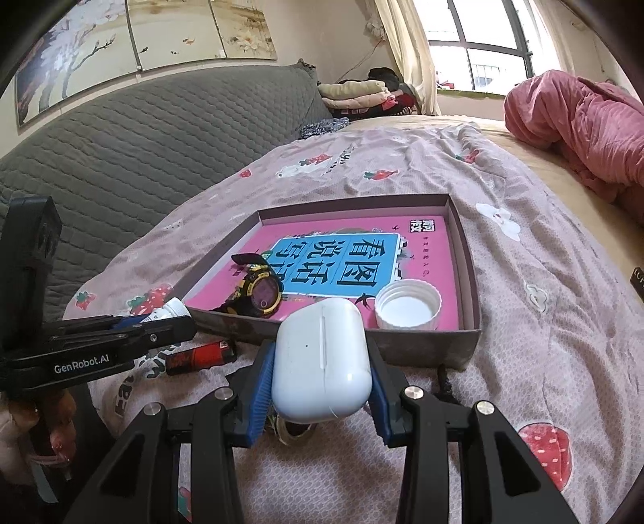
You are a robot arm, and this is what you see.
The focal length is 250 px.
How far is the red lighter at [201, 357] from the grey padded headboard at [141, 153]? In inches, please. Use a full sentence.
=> Measured point to point, the red lighter at [201, 357] and the grey padded headboard at [141, 153] are 30.5 inches apart.
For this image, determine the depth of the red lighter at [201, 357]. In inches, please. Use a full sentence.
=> The distance from the camera to the red lighter at [201, 357] is 8.3 inches.
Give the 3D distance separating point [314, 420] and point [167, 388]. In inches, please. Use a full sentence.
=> Taking depth into account, point [314, 420] and point [167, 388] are 7.4 inches apart.
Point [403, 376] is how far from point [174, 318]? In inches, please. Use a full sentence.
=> distance from point [174, 318] to point [403, 376] is roughly 6.0 inches
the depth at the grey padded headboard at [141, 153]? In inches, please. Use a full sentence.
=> Seen from the camera, the grey padded headboard at [141, 153] lies at a depth of 22.5 inches.
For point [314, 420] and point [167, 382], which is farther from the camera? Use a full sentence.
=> Out of point [314, 420] and point [167, 382], the one further from the camera is point [167, 382].
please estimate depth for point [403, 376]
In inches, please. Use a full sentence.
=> Point [403, 376] is at a depth of 3.5 inches.
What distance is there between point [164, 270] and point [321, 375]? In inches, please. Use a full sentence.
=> The Euclidean distance from point [164, 270] to point [321, 375] measures 15.9 inches.
